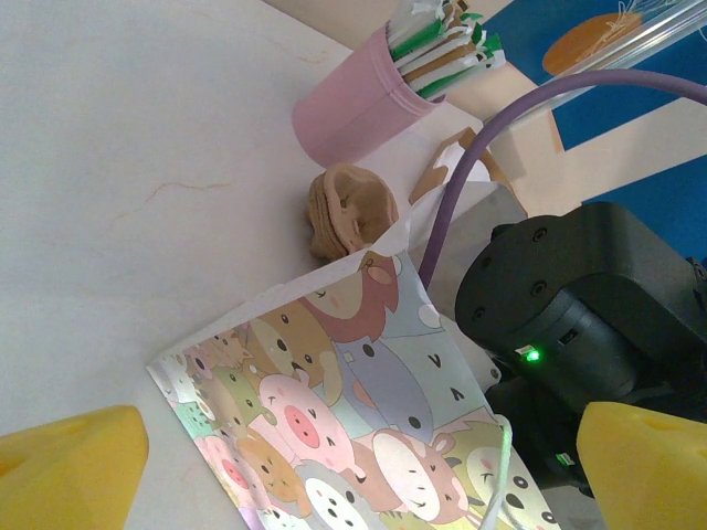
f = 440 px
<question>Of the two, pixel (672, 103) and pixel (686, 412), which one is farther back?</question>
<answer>pixel (672, 103)</answer>
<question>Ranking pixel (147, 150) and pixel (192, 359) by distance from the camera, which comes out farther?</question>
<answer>pixel (147, 150)</answer>
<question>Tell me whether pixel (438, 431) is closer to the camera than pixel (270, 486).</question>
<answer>yes</answer>
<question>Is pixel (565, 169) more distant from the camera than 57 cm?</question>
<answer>yes</answer>
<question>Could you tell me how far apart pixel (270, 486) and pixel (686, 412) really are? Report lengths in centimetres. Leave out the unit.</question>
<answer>24.4</answer>
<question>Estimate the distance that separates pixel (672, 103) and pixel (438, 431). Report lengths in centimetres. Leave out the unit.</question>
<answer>83.8</answer>
